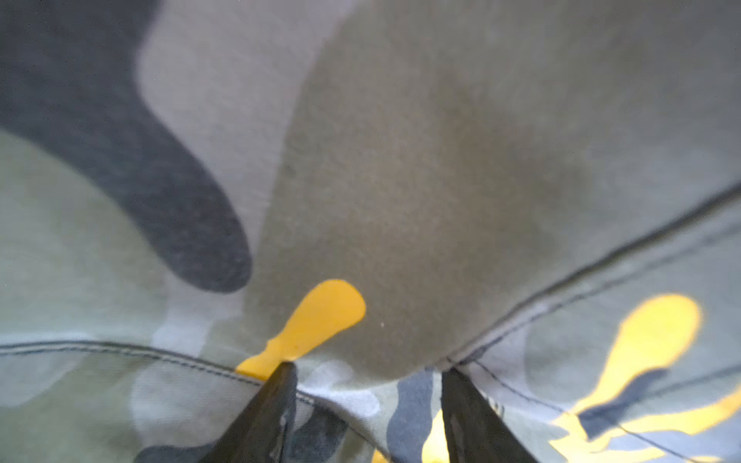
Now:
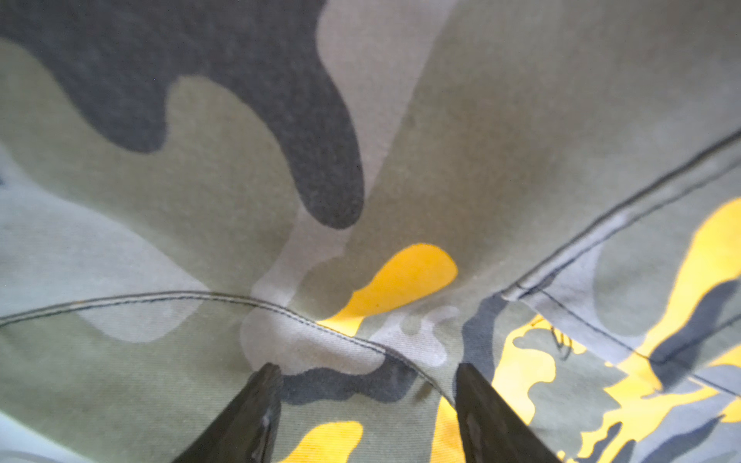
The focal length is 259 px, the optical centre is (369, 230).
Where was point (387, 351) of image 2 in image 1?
[315, 401]
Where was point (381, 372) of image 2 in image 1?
[309, 427]
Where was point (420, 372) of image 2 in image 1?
[351, 423]
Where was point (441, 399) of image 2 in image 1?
[374, 452]
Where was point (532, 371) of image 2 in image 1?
hidden
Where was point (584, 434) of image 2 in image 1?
out of view
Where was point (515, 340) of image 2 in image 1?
hidden
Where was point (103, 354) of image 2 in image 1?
out of view
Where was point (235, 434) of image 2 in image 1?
on the gripper
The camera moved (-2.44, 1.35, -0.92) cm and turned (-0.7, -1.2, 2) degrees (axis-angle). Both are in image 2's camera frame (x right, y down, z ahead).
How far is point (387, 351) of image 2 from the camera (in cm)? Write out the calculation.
In image 1: (315, 401)
Lens distortion: small, but non-square pixels can throw off triangulation
Depth: about 11.2 cm
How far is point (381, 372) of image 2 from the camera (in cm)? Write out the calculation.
In image 1: (309, 427)
Lens distortion: small, but non-square pixels can throw off triangulation
Depth: about 11.0 cm
